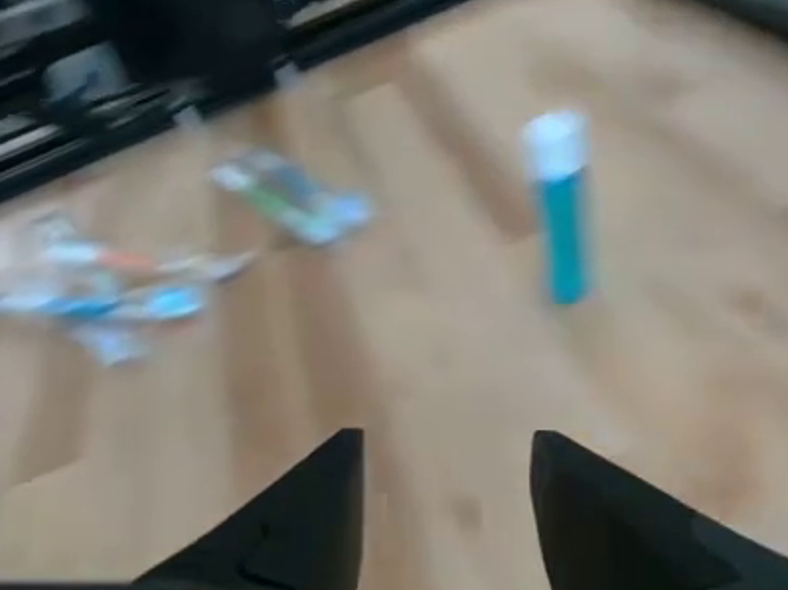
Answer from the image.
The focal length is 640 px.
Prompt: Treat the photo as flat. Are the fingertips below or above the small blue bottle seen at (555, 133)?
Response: In the photo, the fingertips are below the small blue bottle seen at (555, 133).

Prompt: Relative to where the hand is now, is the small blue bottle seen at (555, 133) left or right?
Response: Right for the small blue bottle seen at (555, 133).

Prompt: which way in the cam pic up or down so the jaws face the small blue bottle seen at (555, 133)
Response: That's a move up.

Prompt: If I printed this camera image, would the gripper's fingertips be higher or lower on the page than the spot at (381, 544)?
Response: In the camera image, the gripper's fingertips appear higher than the spot at (381, 544).

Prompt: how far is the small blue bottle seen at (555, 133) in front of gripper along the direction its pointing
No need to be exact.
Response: 186 mm along the approach axis.

